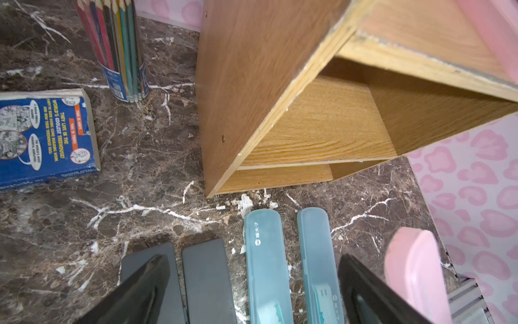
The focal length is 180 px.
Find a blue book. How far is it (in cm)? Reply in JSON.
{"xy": [47, 131], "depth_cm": 26.5}
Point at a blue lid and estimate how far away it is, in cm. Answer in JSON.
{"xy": [267, 265], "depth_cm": 32.7}
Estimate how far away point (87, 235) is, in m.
0.265
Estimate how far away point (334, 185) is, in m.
0.474
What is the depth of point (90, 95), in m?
0.328
